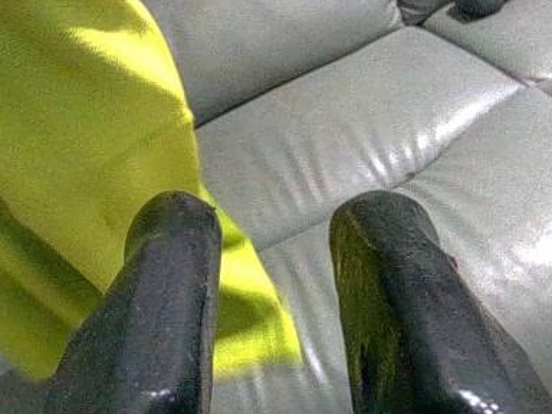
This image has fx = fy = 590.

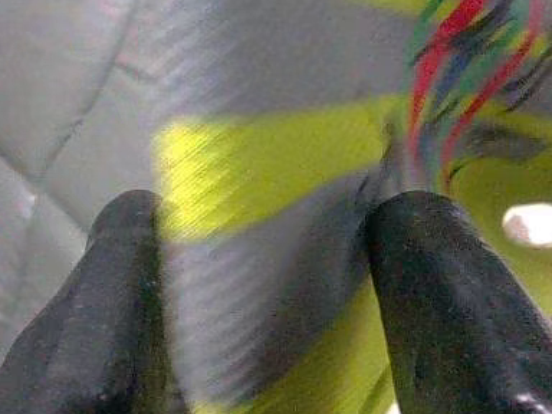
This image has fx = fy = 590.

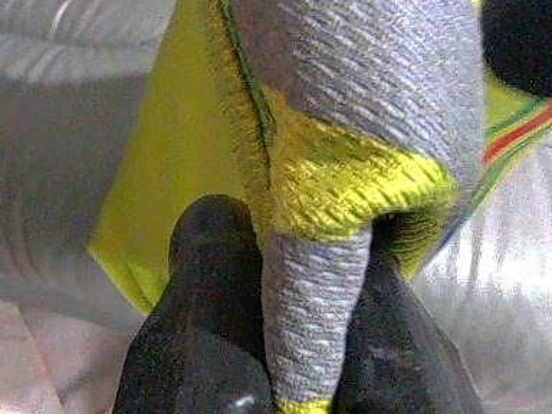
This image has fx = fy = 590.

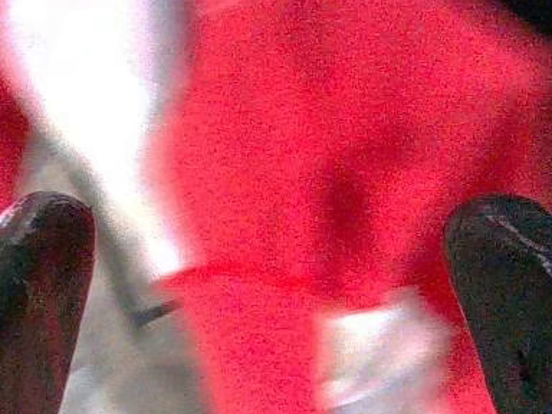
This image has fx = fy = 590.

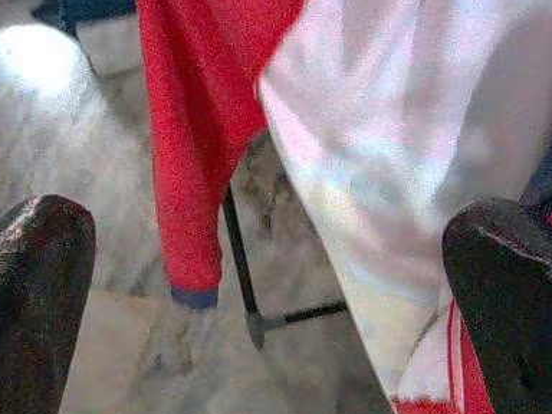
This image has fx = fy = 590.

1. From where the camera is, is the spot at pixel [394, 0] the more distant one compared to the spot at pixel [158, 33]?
No.
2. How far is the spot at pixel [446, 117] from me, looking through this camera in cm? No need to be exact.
22 centimeters.
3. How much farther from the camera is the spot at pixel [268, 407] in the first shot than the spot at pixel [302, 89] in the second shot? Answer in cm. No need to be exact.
40 centimeters.
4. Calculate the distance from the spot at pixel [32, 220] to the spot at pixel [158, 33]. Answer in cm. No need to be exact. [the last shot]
21 centimeters.
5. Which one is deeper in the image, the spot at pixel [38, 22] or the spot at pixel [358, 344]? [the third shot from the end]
The spot at pixel [38, 22].
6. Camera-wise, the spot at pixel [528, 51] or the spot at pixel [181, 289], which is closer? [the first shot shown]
The spot at pixel [181, 289].
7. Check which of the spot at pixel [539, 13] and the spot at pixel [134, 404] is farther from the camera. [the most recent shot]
The spot at pixel [134, 404].
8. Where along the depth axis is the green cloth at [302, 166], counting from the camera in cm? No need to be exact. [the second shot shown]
7 centimeters.
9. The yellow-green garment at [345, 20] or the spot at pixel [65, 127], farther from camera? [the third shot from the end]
The spot at pixel [65, 127].
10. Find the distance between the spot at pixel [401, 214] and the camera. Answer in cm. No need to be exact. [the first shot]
9 centimeters.
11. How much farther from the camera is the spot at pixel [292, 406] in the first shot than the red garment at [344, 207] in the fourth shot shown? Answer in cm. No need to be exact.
15 centimeters.
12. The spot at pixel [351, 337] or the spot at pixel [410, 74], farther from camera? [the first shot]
The spot at pixel [410, 74].
